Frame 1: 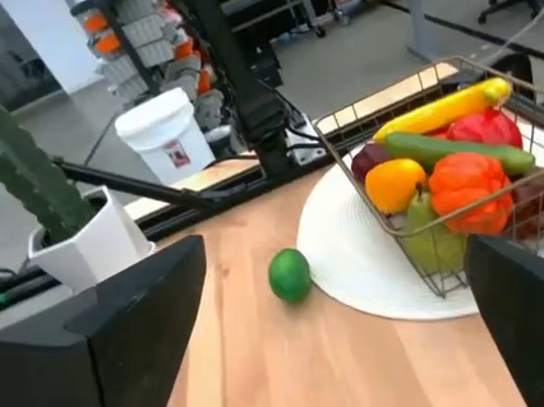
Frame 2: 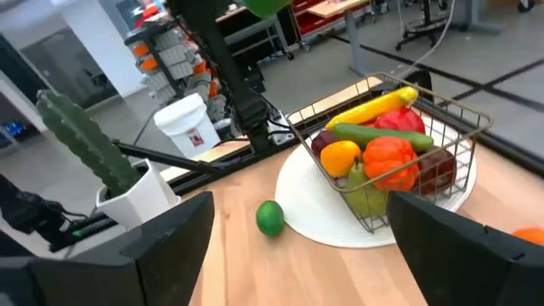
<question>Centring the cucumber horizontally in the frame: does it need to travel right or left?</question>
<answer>left</answer>
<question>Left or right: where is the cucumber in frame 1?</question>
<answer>right</answer>
